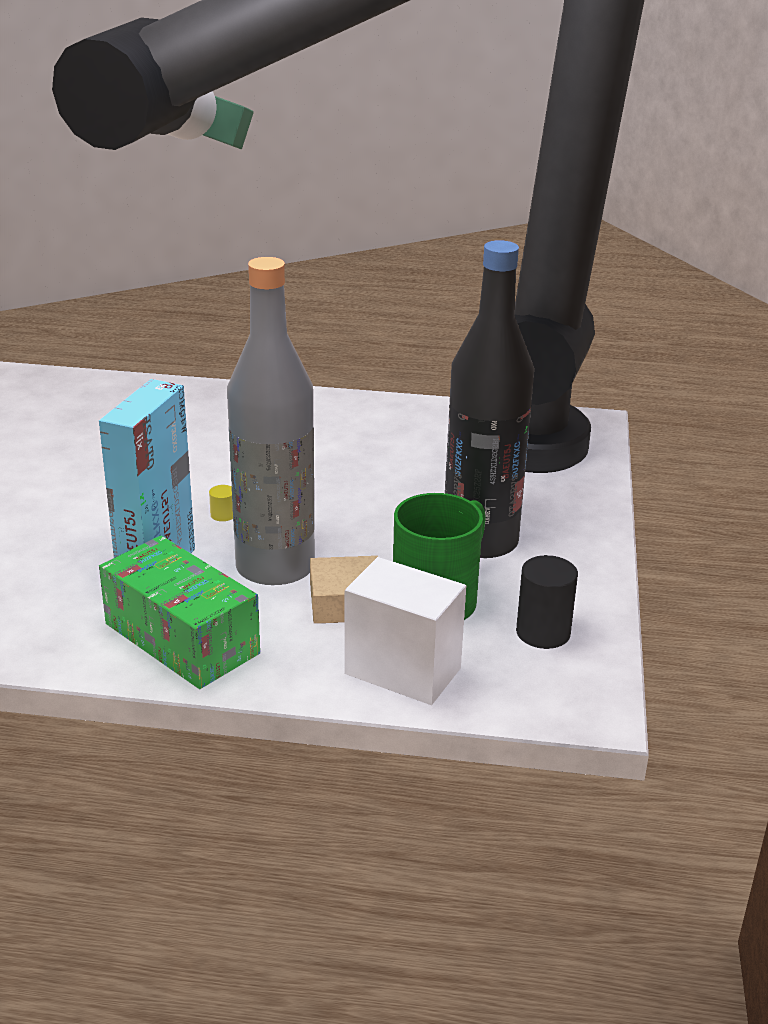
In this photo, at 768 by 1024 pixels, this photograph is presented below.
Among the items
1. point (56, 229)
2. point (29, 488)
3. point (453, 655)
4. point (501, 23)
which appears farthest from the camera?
point (501, 23)

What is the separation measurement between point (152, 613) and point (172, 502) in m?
0.14

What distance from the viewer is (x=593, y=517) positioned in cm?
130.2

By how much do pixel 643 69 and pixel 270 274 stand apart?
3756 mm

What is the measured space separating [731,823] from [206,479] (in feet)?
4.16

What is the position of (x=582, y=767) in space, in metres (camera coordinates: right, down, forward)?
(0.159, 0.204, 1.019)

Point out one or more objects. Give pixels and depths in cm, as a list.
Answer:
- cylinder (221,503): 127.0 cm
- box (181,610): 104.4 cm

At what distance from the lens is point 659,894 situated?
203.9 cm

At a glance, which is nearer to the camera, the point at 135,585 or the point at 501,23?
the point at 135,585

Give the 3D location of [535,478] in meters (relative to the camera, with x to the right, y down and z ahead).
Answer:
(0.163, -0.036, 1.367)

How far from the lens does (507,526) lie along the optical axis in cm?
122.3

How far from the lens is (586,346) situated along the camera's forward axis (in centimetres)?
135.0

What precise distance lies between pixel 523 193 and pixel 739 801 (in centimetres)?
299.3

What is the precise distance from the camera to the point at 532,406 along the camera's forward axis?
1.36 meters

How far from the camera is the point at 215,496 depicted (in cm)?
126.8

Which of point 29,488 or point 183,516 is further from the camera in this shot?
point 29,488

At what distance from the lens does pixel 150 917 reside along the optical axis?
1.98 m

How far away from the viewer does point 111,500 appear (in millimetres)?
1123
